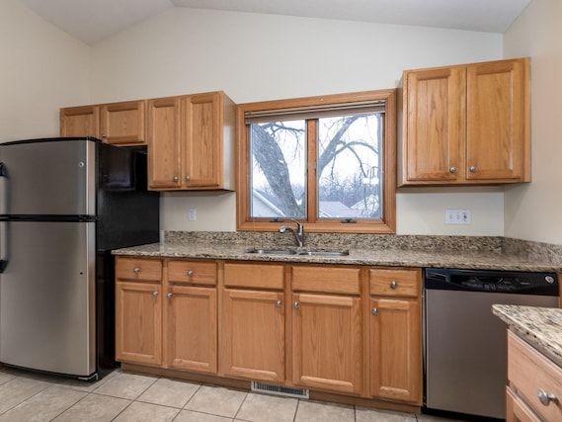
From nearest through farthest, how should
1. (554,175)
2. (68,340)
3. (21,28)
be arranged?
(554,175)
(68,340)
(21,28)

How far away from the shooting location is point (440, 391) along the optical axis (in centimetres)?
169

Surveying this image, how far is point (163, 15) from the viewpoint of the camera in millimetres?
2745

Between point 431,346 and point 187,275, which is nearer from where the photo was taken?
point 431,346

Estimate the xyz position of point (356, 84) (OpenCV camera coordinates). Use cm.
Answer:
(60, -102, 237)

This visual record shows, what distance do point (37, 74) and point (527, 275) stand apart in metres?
3.84

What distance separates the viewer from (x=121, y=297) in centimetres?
211

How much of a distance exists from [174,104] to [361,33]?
5.31 feet

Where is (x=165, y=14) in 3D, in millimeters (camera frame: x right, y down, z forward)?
(-1112, -1884, 2741)

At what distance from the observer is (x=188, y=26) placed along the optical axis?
269 cm

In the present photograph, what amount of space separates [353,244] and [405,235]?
15.6 inches

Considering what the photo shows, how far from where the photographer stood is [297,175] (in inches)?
100

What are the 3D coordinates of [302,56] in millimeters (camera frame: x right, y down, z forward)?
(178, -1299, 2462)

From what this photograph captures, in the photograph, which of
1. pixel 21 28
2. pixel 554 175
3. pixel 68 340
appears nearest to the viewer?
pixel 554 175

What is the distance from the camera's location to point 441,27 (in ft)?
7.34

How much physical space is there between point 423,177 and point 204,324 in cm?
178

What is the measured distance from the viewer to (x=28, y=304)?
2.02 meters

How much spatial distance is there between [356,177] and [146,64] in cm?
228

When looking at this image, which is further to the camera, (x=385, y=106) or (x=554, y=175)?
(x=385, y=106)

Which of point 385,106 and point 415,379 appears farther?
point 385,106

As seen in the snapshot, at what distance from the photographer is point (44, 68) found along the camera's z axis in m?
2.51

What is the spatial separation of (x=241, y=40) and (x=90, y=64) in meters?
1.66

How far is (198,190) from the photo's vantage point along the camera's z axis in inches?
94.5
